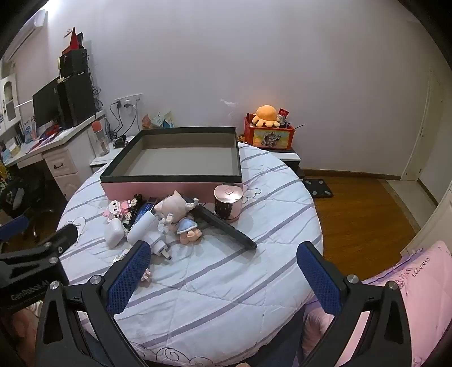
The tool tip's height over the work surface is 11 centimetres.
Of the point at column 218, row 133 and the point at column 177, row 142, the point at column 177, row 142 is lower.
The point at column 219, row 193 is 5 centimetres above the work surface.
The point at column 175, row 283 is 0 centimetres above the work surface.
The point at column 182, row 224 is 2 centimetres above the work surface.
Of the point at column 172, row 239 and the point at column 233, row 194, the point at column 233, row 194 is higher.
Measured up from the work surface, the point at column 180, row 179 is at 5 centimetres.
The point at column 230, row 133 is 4 centimetres above the work surface.
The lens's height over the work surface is 22 centimetres.
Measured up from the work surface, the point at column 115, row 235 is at 2 centimetres.
